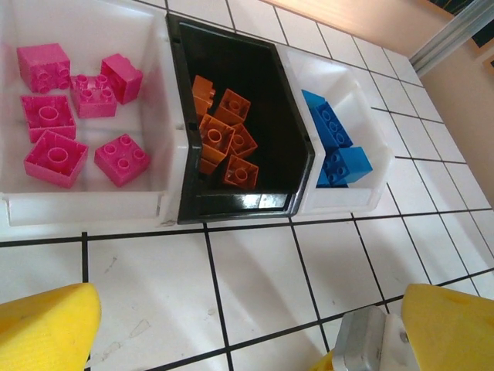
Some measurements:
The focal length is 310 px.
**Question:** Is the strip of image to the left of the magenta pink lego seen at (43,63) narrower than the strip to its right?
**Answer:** yes

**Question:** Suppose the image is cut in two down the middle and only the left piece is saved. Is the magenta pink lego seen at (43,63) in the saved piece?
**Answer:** yes

